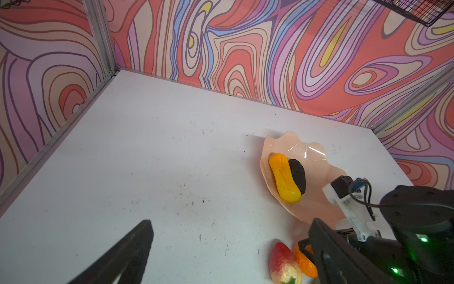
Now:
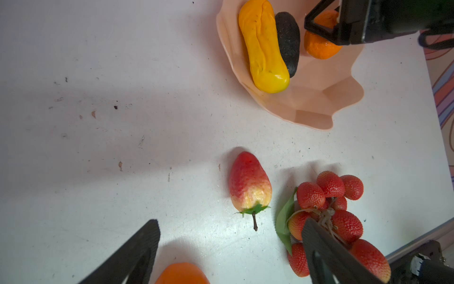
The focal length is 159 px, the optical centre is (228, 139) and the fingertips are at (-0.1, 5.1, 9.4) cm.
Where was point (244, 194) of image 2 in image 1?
[282, 269]
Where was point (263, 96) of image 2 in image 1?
[286, 203]
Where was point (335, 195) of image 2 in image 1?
out of view
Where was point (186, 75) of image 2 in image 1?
[239, 187]
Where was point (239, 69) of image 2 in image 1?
[271, 187]
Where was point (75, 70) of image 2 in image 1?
[189, 180]
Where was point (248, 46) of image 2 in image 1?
[275, 175]
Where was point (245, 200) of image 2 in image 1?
[283, 274]
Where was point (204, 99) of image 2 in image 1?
[249, 202]
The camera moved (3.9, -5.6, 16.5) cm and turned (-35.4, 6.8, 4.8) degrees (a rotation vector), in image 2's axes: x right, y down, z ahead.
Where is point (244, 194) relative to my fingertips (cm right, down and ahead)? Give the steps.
In image 1: (282, 269)
Lens distortion: small, but non-square pixels can throw off triangulation
Estimated depth ≈ 18.7 cm
Right of the camera ≈ 1.9 cm
Down from the camera ≈ 6.0 cm
From the fingertips = (right, down, depth) − fingertips = (1.9, 6.0, 18.7) − (-0.1, 5.1, 9.4) = (2.0, 0.9, 9.3) cm
Between the fingers? no
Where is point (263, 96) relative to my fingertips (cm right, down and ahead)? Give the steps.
In image 1: (286, 203)
Lens distortion: small
Corrected for the turn = (286, 203) rotated by (35.4, -6.8, -4.8) degrees = (264, 97)
Shift in x = 264 − 263 = 1 px, too small to triangulate
Estimated depth ≈ 23.2 cm
Right of the camera ≈ 5.1 cm
Down from the camera ≈ -5.9 cm
From the fingertips = (right, down, depth) − fingertips = (5.1, -5.9, 23.2) − (-0.1, 5.1, 9.4) = (5.2, -11.0, 13.8) cm
Between the fingers? no
